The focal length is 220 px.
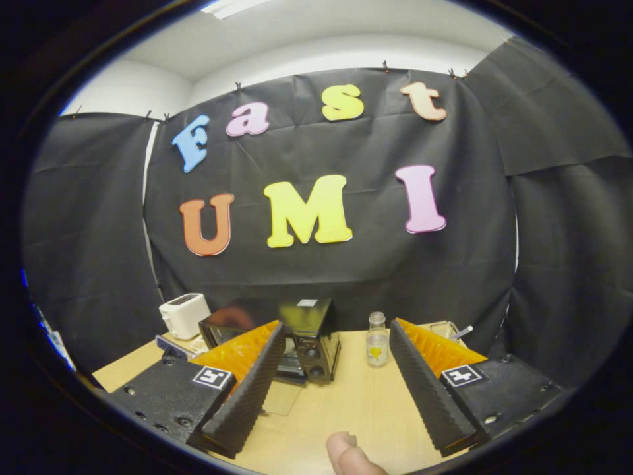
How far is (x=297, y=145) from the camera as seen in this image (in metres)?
0.877

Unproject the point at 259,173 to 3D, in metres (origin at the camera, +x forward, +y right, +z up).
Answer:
(0.887, -0.256, 0.323)

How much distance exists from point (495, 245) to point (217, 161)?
1.370 metres

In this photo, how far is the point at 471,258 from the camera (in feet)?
2.408

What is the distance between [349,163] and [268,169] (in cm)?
35.4

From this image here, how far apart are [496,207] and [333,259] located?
31.21 inches

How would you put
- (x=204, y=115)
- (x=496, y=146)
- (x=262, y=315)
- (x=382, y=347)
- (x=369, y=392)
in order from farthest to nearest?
(x=204, y=115)
(x=496, y=146)
(x=262, y=315)
(x=382, y=347)
(x=369, y=392)

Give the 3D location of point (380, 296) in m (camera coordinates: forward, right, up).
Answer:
(0.809, 0.259, -0.272)

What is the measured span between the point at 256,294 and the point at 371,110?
3.605 ft

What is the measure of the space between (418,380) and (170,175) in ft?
4.272

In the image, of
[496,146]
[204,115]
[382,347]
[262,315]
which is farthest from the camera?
[204,115]

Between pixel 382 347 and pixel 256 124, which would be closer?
pixel 382 347

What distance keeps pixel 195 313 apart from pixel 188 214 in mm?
535

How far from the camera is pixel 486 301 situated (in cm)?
70.9

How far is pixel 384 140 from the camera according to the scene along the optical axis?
808 mm

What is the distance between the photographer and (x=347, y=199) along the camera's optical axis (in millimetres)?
840

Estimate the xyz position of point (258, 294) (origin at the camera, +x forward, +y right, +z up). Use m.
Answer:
(0.884, -0.259, -0.282)

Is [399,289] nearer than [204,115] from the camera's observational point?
Yes

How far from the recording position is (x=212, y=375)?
0.064m

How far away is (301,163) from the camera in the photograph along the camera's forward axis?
2.874 feet

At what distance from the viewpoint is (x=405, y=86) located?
2.524 ft

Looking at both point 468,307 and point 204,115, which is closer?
point 468,307

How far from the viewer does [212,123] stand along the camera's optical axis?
0.894 metres
